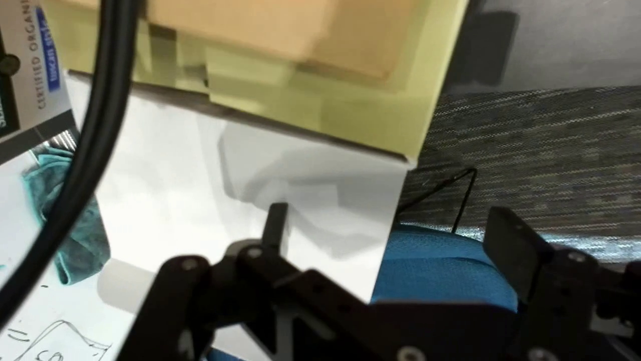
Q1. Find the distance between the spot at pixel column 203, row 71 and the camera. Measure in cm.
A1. 14.0cm

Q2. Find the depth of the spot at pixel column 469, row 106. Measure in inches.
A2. 46.3in

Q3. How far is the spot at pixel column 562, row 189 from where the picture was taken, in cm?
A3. 123.6cm

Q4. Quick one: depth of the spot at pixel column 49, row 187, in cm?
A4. 51.1cm

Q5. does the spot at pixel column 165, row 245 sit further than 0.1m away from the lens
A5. Yep

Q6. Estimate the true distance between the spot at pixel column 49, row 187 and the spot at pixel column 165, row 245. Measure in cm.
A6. 42.8cm

